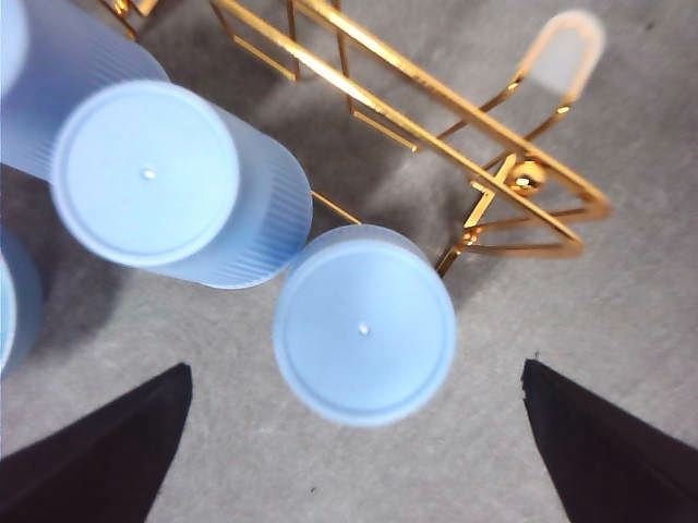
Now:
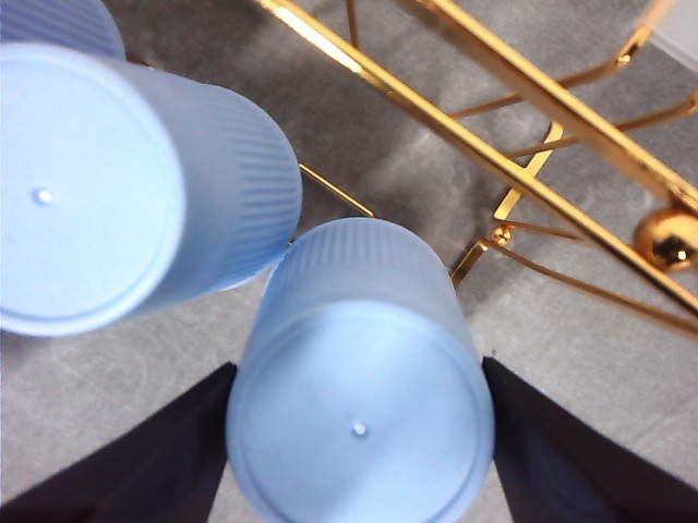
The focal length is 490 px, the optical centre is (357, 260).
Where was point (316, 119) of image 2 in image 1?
[319, 152]
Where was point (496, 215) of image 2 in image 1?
[466, 225]
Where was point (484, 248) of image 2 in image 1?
[458, 253]
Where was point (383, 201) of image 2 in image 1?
[374, 216]
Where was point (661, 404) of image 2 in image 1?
[617, 386]
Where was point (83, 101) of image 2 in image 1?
[178, 113]
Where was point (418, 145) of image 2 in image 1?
[401, 171]
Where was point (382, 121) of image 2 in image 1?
[371, 153]
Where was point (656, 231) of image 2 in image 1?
[515, 169]
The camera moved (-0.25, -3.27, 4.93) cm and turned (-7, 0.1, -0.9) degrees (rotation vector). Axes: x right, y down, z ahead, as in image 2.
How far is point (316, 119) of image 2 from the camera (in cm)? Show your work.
Same point in image 1: (319, 152)
Lens distortion: small
Corrected for the turn = (319, 152) rotated by (7, -0.1, 0.9) degrees = (319, 87)
Parallax in y = 87 − 119 = -32 px
Pixels from centre = 87 − 260 = -173 px
Depth = (focal length × move down − pixels from centre × move ahead) ÷ parallax = (490 × (-3.27) − (-173) × 4.93) ÷ (-32) = (-1602.3 − (-852.89)) ÷ (-32) = -749.41 ÷ (-32) = 23.4 cm
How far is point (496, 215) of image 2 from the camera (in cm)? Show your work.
Same point in image 1: (466, 225)
Lens distortion: small
Corrected for the turn = (466, 225) rotated by (7, -0.1, 0.9) degrees = (468, 166)
Parallax in y = 166 − 215 = -49 px
Pixels from centre = 166 − 260 = -94 px
Depth = (focal length × move down − pixels from centre × move ahead) ÷ parallax = (490 × (-3.27) − (-94) × 4.93) ÷ (-49) = (-1602.3 − (-463.42)) ÷ (-49) = -1138.88 ÷ (-49) = 23.2 cm
